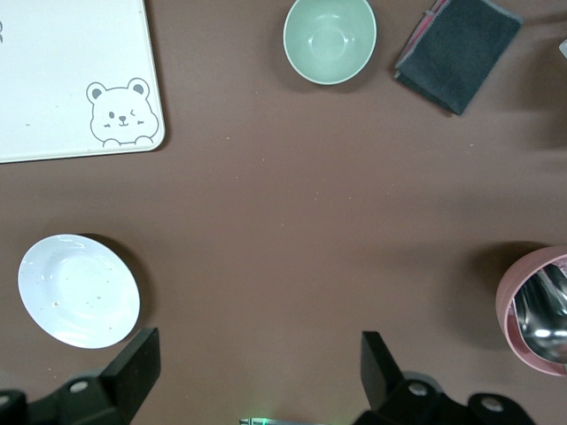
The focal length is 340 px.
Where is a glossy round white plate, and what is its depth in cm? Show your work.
Location: (80, 294)
Edges: (33, 246), (124, 337)
Span in pixels = √((124 − 33)² + (337 − 246)²) = 129 px
Actual span ≈ 22.4 cm
Distance from the camera = focal length × actual span / span in pixels = 340 × 22.4 / 129 = 59.0 cm
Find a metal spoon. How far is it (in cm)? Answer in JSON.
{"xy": [540, 301], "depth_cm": 50.8}
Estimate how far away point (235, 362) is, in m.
0.65
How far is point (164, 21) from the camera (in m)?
0.51
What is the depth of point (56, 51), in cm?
52.9
